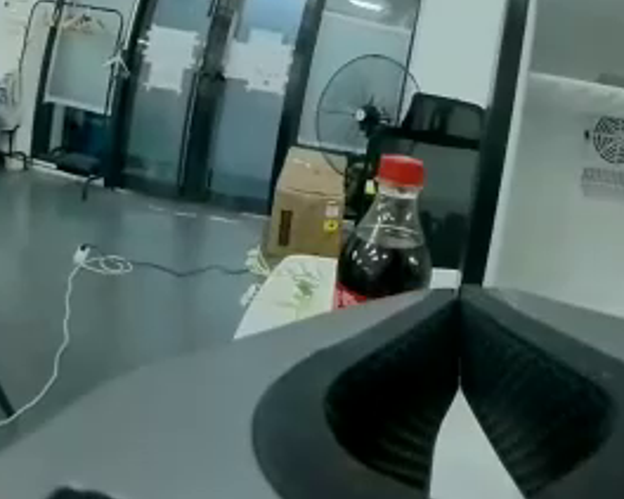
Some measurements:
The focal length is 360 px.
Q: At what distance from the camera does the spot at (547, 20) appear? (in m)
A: 0.30
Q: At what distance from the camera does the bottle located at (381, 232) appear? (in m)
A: 0.22
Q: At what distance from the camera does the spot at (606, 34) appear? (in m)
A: 0.28
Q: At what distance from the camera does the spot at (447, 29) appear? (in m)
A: 2.47
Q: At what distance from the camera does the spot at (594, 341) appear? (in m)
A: 0.07
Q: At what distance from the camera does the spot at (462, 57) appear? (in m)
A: 2.53
